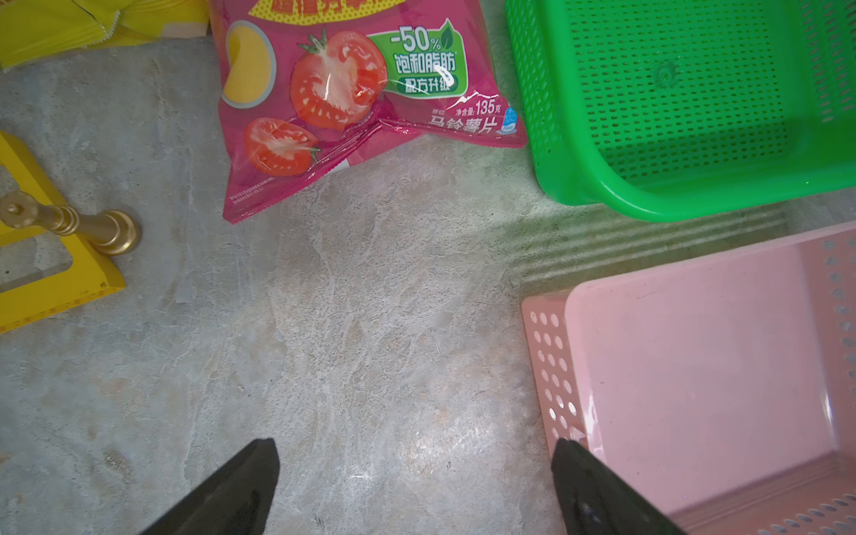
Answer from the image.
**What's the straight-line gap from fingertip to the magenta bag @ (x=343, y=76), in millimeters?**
169 mm

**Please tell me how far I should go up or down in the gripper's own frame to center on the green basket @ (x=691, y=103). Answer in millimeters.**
up 100 mm

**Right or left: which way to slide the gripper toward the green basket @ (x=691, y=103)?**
right

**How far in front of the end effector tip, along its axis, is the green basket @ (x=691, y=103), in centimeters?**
27.8 cm

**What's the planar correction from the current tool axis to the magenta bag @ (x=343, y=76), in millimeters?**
left 40 mm / up 106 mm

